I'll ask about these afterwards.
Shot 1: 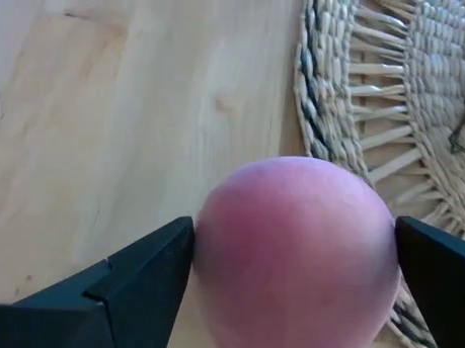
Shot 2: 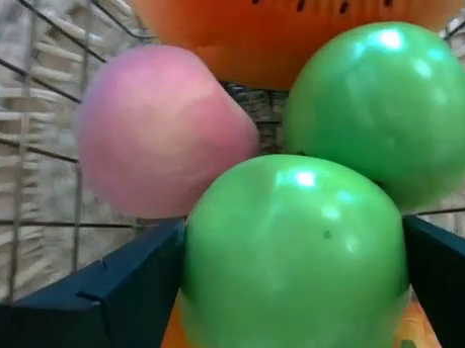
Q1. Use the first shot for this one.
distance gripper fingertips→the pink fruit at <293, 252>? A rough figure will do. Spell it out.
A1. Two centimetres.

